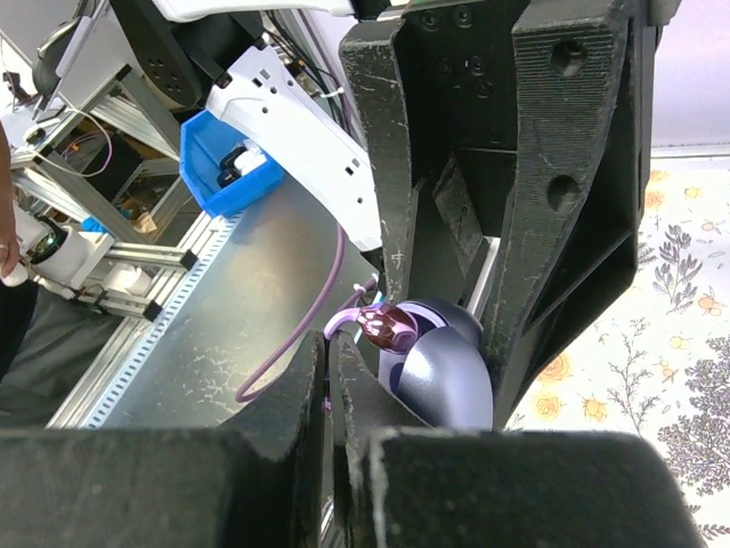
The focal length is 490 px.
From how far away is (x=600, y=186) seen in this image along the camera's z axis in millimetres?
149

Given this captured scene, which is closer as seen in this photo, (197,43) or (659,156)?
(197,43)

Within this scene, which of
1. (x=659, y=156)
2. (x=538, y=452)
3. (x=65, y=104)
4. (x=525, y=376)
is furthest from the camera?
(x=65, y=104)

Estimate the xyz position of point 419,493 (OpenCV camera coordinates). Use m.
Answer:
(0.003, 0.014, 0.031)

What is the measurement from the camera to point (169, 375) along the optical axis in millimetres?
683

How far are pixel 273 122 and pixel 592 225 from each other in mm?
306

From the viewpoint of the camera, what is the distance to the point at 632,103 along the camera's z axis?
0.124m

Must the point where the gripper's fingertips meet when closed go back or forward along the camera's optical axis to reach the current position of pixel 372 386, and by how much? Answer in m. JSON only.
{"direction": "back", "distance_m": 0.051}

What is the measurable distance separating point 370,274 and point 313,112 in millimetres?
268

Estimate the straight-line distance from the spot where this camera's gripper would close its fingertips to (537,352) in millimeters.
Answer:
70

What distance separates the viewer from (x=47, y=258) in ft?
2.862

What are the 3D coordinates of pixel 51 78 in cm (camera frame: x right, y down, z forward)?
(-37.3, -23.3, 56.0)

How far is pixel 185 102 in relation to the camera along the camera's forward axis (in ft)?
1.306

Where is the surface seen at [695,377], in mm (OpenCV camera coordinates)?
(270, 85, 419)

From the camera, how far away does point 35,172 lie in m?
1.877

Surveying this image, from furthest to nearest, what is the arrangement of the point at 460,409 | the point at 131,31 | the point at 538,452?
the point at 131,31 > the point at 460,409 > the point at 538,452

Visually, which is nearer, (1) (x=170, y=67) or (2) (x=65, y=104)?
(1) (x=170, y=67)

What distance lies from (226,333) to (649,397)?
508mm

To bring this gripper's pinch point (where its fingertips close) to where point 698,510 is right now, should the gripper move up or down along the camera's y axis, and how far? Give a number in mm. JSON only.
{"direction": "down", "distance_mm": 150}

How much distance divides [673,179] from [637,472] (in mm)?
612

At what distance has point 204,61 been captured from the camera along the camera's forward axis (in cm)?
37.6

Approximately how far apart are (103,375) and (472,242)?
0.735 metres

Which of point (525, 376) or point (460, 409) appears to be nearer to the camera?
point (460, 409)

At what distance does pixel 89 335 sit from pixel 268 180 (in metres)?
0.423

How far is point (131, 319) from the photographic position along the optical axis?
2.660 feet

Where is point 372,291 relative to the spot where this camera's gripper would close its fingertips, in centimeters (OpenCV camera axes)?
(1.9, 0.2, 47.3)

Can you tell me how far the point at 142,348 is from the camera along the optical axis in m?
0.748
